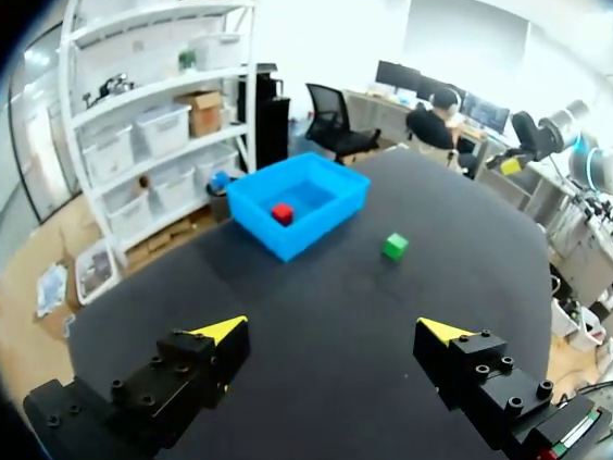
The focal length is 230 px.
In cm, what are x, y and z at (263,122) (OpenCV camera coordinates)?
(-34.5, -82.4, 161.0)

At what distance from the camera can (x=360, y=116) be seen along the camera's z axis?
285.3 cm

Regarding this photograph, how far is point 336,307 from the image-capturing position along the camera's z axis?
303mm

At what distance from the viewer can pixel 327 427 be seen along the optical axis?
0.18 meters

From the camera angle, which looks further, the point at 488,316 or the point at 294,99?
the point at 294,99

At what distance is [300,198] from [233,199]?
0.518 ft

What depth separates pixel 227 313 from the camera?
28.3cm

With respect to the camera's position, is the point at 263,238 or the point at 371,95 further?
the point at 371,95

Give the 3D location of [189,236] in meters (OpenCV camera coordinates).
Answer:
(-0.782, 0.038, 1.392)

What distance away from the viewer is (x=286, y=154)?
6.345 feet

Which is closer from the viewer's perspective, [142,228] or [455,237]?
[455,237]

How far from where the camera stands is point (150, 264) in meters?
0.33

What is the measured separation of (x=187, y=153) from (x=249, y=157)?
470 millimetres

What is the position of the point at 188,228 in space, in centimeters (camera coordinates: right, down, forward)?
(-81.1, -1.2, 142.7)

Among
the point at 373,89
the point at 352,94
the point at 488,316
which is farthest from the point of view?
the point at 373,89

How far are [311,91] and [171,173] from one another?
3.799 ft

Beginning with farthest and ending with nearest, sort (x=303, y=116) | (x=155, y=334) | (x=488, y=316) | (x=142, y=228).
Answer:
(x=303, y=116)
(x=142, y=228)
(x=488, y=316)
(x=155, y=334)

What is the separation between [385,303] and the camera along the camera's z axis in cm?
30.8

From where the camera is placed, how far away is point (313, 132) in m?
1.76

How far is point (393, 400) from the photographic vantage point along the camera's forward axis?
0.20m

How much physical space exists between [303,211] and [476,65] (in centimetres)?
320.8

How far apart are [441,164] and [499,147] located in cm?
187.8

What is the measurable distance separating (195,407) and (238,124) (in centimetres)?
160.5
